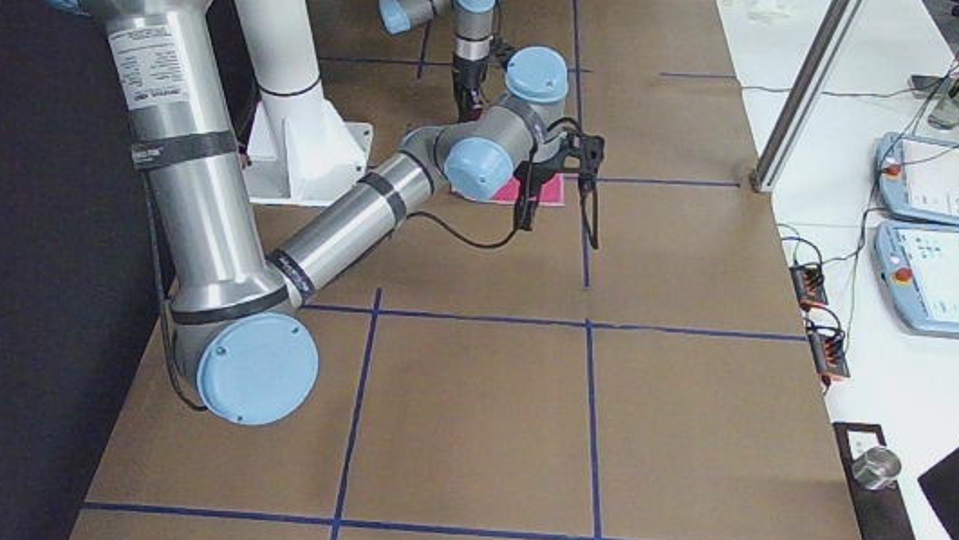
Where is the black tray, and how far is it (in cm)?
(882, 522), 106.1 cm
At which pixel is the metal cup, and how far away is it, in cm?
(878, 466), 109.6 cm
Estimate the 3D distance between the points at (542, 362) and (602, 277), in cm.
23.5
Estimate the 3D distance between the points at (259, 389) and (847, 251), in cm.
135.9
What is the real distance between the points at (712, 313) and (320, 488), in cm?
77.9
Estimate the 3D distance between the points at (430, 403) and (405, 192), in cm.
40.3
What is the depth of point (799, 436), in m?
1.108
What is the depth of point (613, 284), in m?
1.296
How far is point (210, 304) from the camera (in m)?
0.629
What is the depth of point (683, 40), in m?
1.779
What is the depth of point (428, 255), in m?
1.338
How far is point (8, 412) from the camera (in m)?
0.979
